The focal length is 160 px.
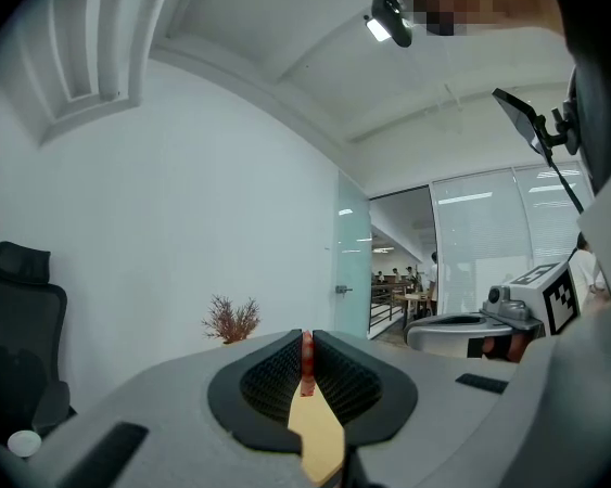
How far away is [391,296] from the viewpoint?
335.1cm

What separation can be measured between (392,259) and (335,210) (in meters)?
2.69

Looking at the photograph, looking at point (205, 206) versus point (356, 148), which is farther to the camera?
point (356, 148)

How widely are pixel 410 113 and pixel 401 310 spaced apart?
4.27m

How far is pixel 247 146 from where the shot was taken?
1.10m

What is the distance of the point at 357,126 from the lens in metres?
2.13

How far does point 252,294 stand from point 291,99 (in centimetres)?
222.4

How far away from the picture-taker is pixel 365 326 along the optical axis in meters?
1.91

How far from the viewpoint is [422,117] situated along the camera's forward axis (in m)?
1.79

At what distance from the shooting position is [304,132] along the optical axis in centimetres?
166.8

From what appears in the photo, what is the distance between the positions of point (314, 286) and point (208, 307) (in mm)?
887

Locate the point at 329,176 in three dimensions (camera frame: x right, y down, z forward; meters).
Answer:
(0.273, -0.782, 1.796)

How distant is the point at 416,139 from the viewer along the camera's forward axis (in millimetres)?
1871

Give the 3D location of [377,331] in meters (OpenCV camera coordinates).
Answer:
(1.362, 1.656, 2.722)

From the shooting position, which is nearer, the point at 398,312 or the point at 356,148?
the point at 356,148

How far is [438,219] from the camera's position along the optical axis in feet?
5.30

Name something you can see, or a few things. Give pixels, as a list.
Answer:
- shrimp (305, 358)

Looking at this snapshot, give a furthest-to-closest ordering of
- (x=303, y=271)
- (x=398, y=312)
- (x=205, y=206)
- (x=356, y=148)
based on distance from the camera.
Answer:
(x=398, y=312) > (x=356, y=148) > (x=303, y=271) > (x=205, y=206)
